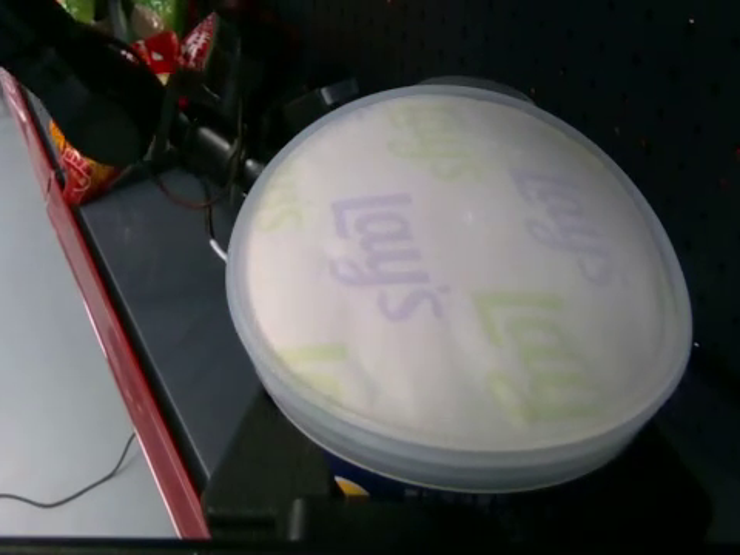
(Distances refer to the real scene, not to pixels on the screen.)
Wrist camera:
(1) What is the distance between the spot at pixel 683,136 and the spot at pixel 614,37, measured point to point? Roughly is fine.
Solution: 0.08m
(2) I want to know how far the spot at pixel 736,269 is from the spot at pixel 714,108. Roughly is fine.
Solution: 0.10m
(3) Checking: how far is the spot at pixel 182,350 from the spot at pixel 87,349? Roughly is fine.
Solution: 1.38m
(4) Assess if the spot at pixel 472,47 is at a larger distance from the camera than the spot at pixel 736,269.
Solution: yes
